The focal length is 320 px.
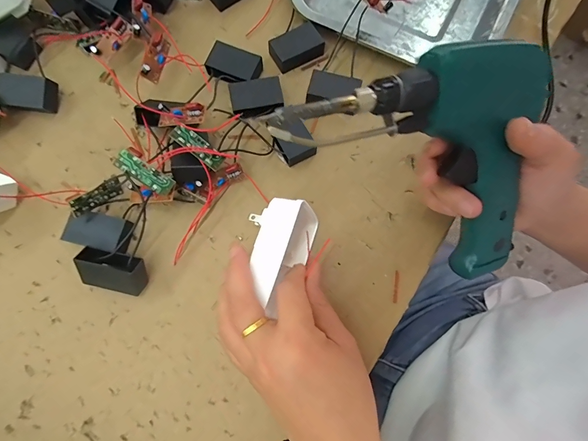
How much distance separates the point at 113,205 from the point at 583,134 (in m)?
1.683

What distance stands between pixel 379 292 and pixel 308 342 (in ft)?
0.351

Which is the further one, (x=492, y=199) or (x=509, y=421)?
(x=492, y=199)

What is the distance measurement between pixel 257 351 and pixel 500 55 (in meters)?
0.219

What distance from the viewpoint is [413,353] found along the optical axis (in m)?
0.335

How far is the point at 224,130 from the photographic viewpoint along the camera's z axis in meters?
0.298

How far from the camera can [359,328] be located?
0.254 meters

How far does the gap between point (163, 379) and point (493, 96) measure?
30.3 cm

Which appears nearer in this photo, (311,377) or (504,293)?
(311,377)

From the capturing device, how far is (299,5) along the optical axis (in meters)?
0.313

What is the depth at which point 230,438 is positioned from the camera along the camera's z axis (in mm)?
236

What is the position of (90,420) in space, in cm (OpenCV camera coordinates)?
(-15.4, 15.2, 23.7)

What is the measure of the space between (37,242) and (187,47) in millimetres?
234

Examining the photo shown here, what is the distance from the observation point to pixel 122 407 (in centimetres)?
23.9

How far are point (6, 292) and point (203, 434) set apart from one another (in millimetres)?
199

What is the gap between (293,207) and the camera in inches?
8.94

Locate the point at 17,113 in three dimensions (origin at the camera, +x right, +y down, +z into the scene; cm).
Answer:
(-26.3, -10.2, 29.7)

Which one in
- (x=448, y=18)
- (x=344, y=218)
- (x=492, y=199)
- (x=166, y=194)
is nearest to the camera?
(x=492, y=199)

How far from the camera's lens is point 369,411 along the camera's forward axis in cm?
19.1

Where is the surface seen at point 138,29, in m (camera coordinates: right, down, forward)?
(-0.136, -0.167, 0.276)

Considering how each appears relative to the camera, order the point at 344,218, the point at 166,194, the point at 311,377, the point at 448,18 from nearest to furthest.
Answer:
the point at 311,377 → the point at 166,194 → the point at 344,218 → the point at 448,18

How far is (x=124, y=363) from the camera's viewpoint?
0.812 feet

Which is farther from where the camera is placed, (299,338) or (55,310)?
(55,310)
